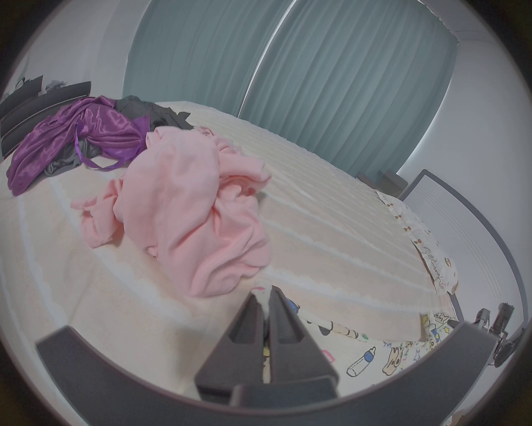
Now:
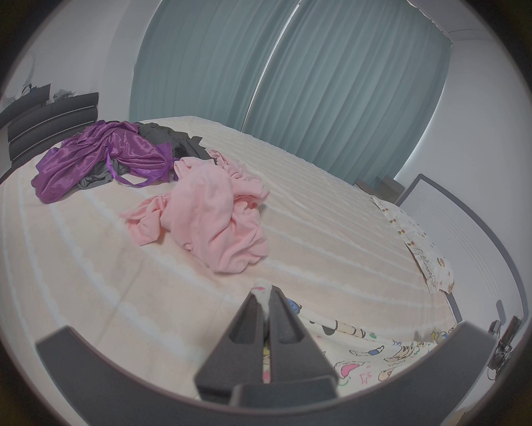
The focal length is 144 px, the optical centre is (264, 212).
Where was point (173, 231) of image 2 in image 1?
[127, 227]
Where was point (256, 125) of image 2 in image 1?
[254, 113]
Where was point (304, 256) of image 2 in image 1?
[316, 261]
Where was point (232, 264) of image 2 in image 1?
[215, 283]
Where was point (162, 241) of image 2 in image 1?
[120, 242]
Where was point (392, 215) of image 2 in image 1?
[398, 211]
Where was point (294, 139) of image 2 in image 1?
[294, 128]
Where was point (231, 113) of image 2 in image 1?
[227, 99]
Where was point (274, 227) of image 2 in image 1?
[277, 222]
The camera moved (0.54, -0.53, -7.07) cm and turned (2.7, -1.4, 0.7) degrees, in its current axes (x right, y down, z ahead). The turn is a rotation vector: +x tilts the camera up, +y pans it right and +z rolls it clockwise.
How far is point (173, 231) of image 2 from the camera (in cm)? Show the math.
In image 1: (127, 227)
Lens distortion: too large to triangulate
Depth by eye ≈ 16.2 cm
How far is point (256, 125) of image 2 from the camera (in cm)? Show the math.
In image 1: (254, 113)
Lens distortion: too large to triangulate
Depth by eye ≈ 119.4 cm
